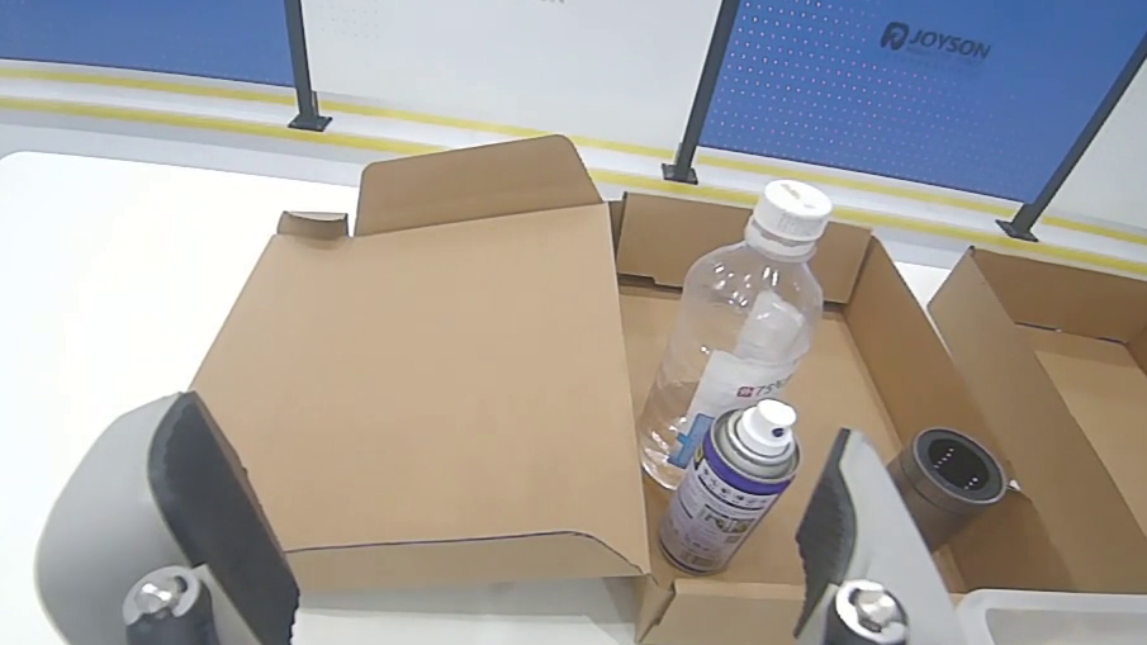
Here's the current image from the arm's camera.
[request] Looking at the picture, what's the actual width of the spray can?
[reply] 41 mm
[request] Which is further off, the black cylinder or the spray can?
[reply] The black cylinder
